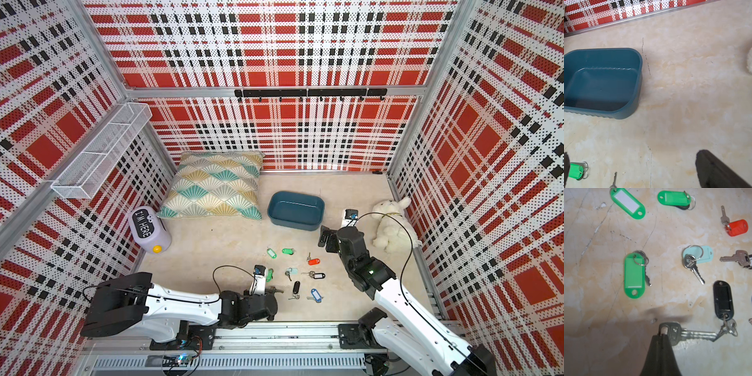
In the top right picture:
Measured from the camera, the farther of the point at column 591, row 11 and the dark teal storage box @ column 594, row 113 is the point at column 591, row 11.
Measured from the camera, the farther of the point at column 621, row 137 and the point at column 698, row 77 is the point at column 698, row 77.
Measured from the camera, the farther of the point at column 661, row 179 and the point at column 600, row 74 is the point at column 600, row 74.
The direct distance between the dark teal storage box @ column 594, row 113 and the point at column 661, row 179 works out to 16.7 cm.
